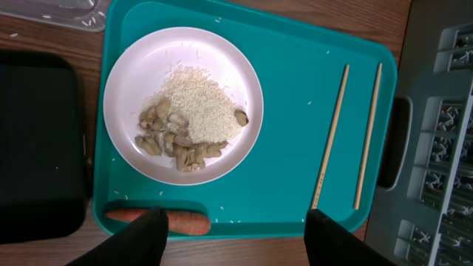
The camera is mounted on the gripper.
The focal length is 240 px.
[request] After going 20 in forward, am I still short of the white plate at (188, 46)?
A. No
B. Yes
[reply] A
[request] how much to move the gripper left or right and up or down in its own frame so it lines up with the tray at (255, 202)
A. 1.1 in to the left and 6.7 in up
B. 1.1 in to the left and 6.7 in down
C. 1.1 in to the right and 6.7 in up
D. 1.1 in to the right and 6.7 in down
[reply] D
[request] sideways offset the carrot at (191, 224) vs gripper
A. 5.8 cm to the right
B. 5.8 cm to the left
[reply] B
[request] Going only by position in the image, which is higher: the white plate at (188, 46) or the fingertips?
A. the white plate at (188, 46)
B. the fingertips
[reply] A
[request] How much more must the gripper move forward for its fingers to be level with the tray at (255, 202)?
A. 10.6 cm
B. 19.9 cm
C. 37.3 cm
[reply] B
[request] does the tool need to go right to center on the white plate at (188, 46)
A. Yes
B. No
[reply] B
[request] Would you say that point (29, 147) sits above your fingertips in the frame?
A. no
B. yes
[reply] B
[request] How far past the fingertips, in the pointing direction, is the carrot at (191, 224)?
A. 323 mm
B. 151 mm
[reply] B
